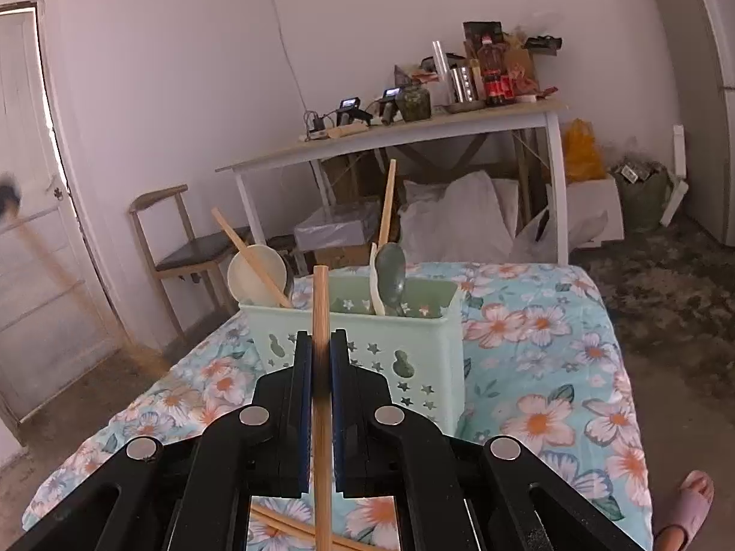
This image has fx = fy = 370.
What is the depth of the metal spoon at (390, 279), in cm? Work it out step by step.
Physical size ≈ 4.8 cm
Edge pixels: (390, 242), (390, 307)
Size in pixels = 307 - 242 = 65 px
Distance from the camera = focal length · physical size / size in pixels = 370 · 4.8 / 65 = 27.3 cm
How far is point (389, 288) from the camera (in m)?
0.264
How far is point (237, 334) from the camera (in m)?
0.524
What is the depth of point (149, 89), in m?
1.582
